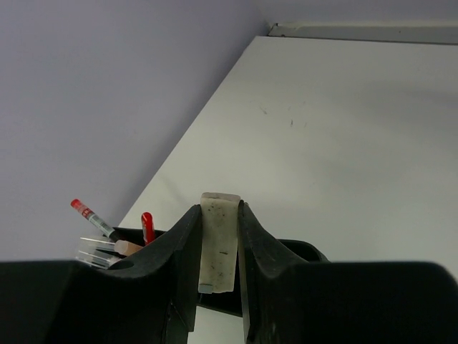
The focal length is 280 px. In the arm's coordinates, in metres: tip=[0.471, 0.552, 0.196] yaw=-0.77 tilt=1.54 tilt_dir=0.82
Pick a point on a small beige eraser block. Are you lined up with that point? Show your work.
Small beige eraser block: at (220, 207)
Going straight down, the gripper lands at: (220, 210)
Error right in the image ≈ 0.004 m
Error up in the image ≈ -0.002 m
Image right, in the arm's axes = (cos(yaw), sin(yaw)) = (cos(-0.77), sin(-0.77)) = (0.718, -0.696)
Image up, in the arm's axes = (-sin(yaw), cos(yaw)) = (0.696, 0.718)
Move = error right · image right + error up · image up = 0.004 · (0.718, -0.696) + (-0.002) · (0.696, 0.718) = (0.001, -0.004) m
Target = tip + move = (0.471, 0.552) + (0.001, -0.004) = (0.472, 0.548) m
Length of the move = √(0.001² + (-0.004)²) = 0.004 m
Lined up (within 0.02 m)? 0.004 < 0.02, so yes
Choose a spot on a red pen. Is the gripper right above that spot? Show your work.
Red pen: at (147, 218)
Going straight down, the gripper lands at: (220, 210)
Error right in the image ≈ -0.092 m
Error up in the image ≈ 0.037 m (measured parallel to the ground, though from here the point appears below the landing spot)
Image right, in the arm's axes = (cos(yaw), sin(yaw)) = (cos(-0.77), sin(-0.77)) = (0.718, -0.696)
Image up, in the arm's axes = (-sin(yaw), cos(yaw)) = (0.696, 0.718)
Move = error right · image right + error up · image up = -0.092 · (0.718, -0.696) + 0.037 · (0.696, 0.718) = (-0.040, 0.091) m
Target = tip + move = (0.471, 0.552) + (-0.040, 0.091) = (0.431, 0.643) m
Length of the move = √((-0.040)² + 0.091²) = 0.099 m
Lined up (within 0.02 m)? 0.099 ≥ 0.02, so no
